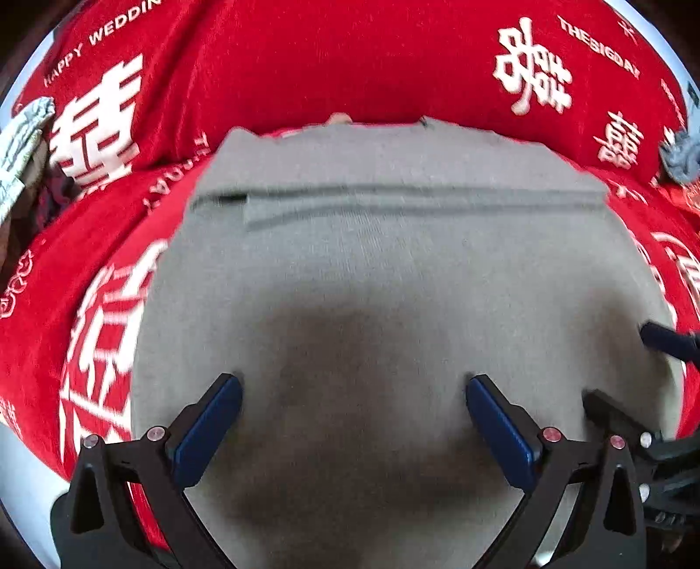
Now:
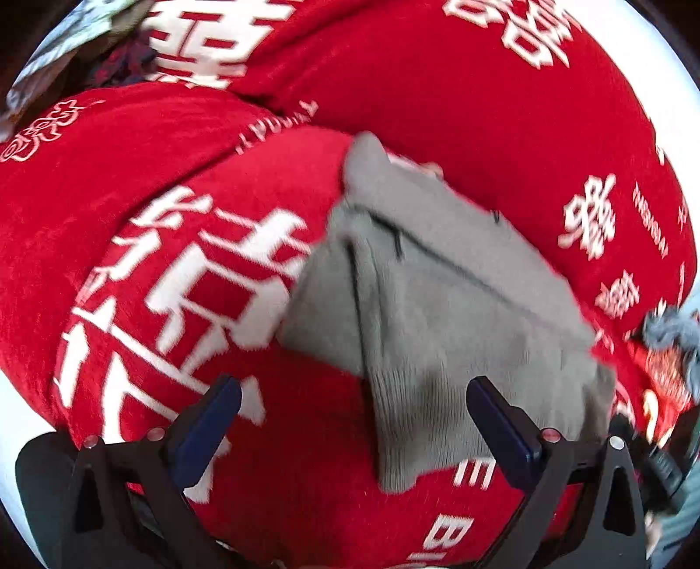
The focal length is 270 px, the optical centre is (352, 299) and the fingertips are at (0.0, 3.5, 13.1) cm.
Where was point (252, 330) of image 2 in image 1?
[126, 354]
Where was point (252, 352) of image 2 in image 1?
[127, 372]
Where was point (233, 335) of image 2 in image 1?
[117, 364]
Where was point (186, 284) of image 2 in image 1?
[94, 341]
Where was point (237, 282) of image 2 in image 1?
[118, 320]
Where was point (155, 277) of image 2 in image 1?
[81, 346]
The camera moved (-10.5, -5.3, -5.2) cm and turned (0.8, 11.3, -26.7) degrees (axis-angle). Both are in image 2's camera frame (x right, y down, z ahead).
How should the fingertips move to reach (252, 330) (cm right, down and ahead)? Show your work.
Same point in image 1: (126, 354)
Lens distortion: too large to triangulate
Depth by eye ≈ 14.3 cm
Right of the camera ≈ -5.6 cm
Down from the camera ≈ 1.8 cm
Offset = (right, down, depth) - fingertips = (-5.6, 1.8, 14.3) - (0.0, 3.5, 13.1) = (-5.6, -1.7, 1.2) cm
Between the fingers? no
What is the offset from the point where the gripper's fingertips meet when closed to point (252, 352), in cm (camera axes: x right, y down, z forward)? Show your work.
Same point in image 1: (127, 372)
Lens distortion: too large to triangulate
Depth by eye ≈ 13.8 cm
Right of the camera ≈ -5.5 cm
Down from the camera ≈ 2.9 cm
Offset = (right, down, depth) - fingertips = (-5.5, 2.9, 13.8) - (0.0, 3.5, 13.1) = (-5.5, -0.6, 0.7) cm
Between the fingers? no
